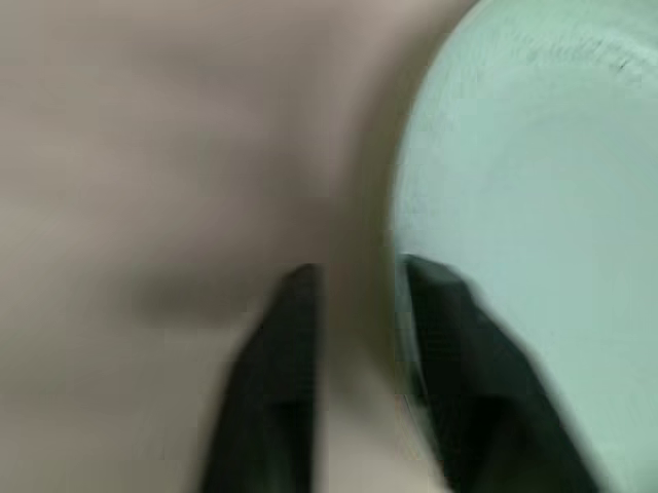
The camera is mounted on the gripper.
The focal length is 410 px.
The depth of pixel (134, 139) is 105 millimeters.
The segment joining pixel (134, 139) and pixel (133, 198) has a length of 16 millimeters.
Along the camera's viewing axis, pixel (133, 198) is 103 millimeters out.
